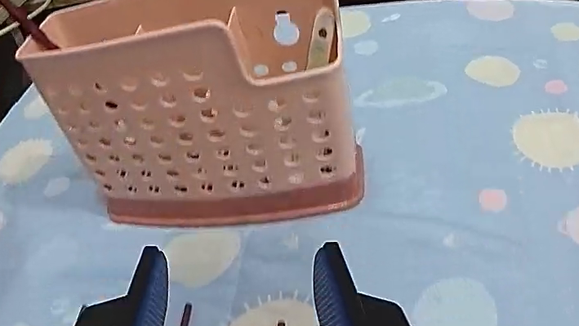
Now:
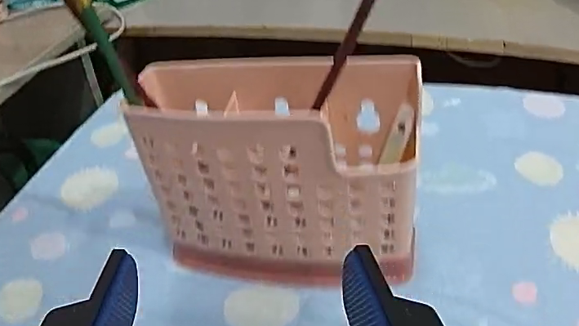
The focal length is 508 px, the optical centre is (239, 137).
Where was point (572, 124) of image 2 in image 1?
[523, 24]
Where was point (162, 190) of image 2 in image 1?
[78, 141]
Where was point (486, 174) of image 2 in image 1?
[435, 83]
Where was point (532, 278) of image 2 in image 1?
[499, 183]
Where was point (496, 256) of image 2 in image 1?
[455, 165]
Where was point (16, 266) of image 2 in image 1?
out of view
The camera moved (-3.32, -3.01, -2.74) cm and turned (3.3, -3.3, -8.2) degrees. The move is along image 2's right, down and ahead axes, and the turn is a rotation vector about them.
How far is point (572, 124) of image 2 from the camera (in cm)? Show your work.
Same point in image 1: (523, 24)
Lens distortion: too large to triangulate
Depth ≈ 44.0 cm
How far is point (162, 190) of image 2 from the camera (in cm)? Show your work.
Same point in image 1: (78, 141)
Lens distortion: too large to triangulate
Depth ≈ 35.5 cm
